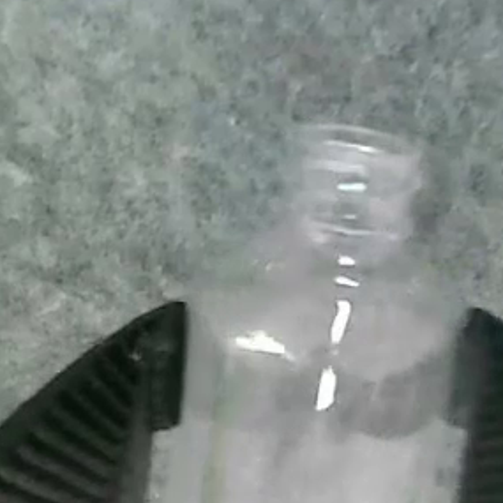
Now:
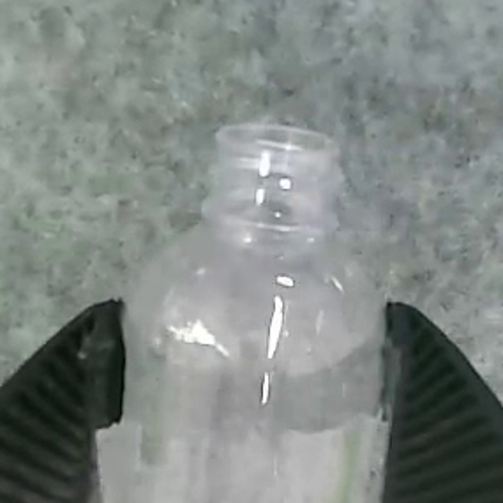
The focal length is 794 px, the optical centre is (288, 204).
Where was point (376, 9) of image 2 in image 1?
[154, 179]
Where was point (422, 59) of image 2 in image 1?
[211, 219]
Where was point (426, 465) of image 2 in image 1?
on the gripper
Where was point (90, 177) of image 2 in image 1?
out of view
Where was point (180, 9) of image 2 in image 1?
out of view
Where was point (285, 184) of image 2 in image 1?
moved
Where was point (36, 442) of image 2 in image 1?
on the gripper
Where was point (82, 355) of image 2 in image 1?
on the gripper
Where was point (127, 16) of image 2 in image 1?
out of view
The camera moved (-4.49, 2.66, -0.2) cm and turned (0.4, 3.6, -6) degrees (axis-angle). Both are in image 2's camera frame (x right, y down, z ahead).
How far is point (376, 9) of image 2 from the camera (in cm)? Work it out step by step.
Match in image 1: (154, 179)
Lens distortion: small
With the camera's turn undone = (154, 179) rotated by (-0.4, -3.6, 6) degrees = (105, 168)
Parallax in x = 105 - 376 = -271 px
Pixels from centre = 105 - 288 = -183 px
Depth = (focal length · move right - pixels from centre · move ahead) / parallax = (794 · (-4.49) - (-183) · (-0.2)) / (-271) = (-3565.06 - 36.6) / (-271) = -3601.66 / (-271) = 13.3 cm
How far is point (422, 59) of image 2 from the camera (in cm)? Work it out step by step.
Match in image 1: (211, 219)
Lens distortion: small
With the camera's turn undone = (211, 219) rotated by (-0.4, -3.6, 6) degrees = (159, 214)
Parallax in x = 159 - 422 = -263 px
Pixels from centre = 159 - 288 = -129 px
Depth = (focal length · move right - pixels from centre · move ahead) / parallax = (794 · (-4.49) - (-129) · (-0.2)) / (-263) = (-3565.06 - 25.8) / (-263) = -3590.86 / (-263) = 13.7 cm
